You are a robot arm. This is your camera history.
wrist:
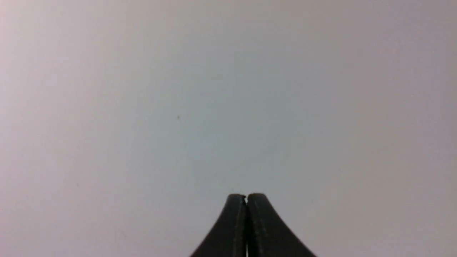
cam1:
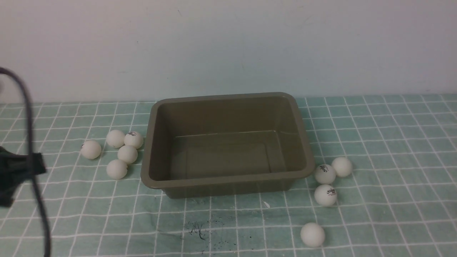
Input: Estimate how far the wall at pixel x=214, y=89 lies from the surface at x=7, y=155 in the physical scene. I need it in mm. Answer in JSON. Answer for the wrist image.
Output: {"value_mm": 473}
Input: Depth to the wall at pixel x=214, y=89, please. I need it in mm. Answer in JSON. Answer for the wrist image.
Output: {"value_mm": 591}
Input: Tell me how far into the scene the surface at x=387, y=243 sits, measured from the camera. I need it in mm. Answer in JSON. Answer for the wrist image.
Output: {"value_mm": 566}
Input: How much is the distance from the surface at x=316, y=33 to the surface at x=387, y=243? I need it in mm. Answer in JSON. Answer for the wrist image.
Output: {"value_mm": 383}
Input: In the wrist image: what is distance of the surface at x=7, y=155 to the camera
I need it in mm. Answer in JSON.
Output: {"value_mm": 687}
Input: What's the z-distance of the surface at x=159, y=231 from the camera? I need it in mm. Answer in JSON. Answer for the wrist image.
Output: {"value_mm": 646}
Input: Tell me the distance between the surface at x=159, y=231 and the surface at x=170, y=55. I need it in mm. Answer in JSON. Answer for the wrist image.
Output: {"value_mm": 344}
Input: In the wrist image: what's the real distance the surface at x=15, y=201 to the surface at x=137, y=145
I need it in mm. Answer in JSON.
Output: {"value_mm": 315}
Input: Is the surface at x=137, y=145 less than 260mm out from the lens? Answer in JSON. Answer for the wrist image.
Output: {"value": false}
